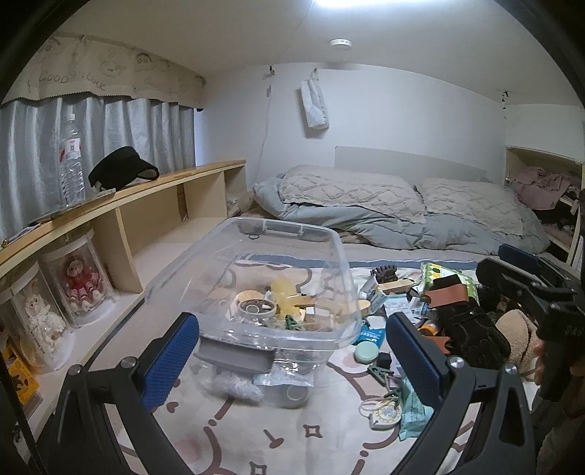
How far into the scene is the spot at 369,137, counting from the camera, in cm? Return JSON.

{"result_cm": 117}

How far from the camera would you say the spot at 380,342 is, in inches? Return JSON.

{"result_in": 17}

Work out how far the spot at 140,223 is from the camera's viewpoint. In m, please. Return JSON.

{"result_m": 0.78}

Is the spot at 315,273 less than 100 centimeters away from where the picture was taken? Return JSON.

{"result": true}

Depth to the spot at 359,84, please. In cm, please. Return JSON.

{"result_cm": 102}

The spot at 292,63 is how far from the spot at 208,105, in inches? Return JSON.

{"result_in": 24}

